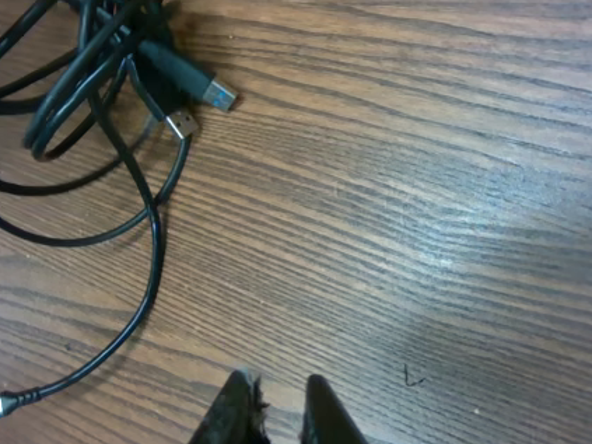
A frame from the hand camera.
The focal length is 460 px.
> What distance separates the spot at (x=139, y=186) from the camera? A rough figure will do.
~23 centimetres.
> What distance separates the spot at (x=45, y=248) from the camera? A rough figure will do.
~27 centimetres.
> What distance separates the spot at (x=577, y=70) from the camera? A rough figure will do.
~16 centimetres.
